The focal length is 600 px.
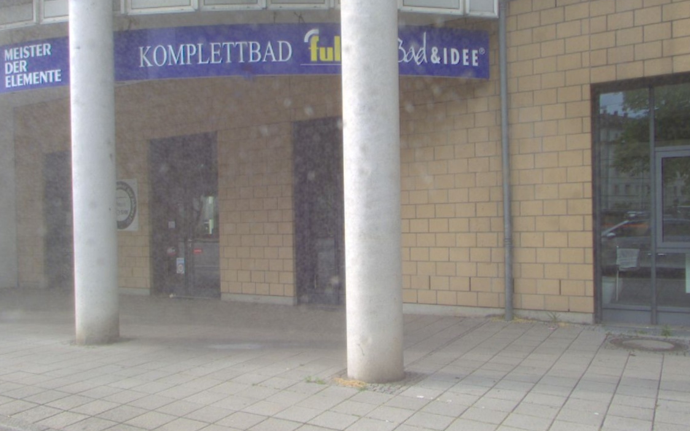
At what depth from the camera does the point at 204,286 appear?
43.8 ft

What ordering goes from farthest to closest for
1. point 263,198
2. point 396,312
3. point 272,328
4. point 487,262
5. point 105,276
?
point 263,198
point 487,262
point 272,328
point 105,276
point 396,312

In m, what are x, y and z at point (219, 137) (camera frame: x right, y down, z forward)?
(-2.27, -1.36, 10.78)

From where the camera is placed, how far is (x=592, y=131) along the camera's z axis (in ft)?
25.7

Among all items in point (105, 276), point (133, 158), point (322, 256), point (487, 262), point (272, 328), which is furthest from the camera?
point (322, 256)

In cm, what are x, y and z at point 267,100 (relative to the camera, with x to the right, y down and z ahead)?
(-134, -188, 1028)

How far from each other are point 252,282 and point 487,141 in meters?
4.58

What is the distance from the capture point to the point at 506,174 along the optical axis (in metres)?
8.18

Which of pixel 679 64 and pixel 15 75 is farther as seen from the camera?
pixel 15 75

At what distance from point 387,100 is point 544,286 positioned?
13.6ft

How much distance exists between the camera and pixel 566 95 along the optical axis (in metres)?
7.95

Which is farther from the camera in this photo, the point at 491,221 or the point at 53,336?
the point at 491,221

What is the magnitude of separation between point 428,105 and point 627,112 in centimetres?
357

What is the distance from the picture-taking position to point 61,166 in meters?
13.7

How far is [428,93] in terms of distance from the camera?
886cm

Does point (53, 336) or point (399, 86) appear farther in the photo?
point (53, 336)

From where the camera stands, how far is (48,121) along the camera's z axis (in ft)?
43.3

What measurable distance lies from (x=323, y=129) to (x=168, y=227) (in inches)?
147

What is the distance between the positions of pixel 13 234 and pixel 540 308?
1181 centimetres

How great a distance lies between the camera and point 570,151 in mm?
7929

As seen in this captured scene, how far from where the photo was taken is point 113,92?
717 centimetres

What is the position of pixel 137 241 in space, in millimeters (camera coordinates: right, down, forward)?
(-4159, 500, 11852)

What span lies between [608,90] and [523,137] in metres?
1.19
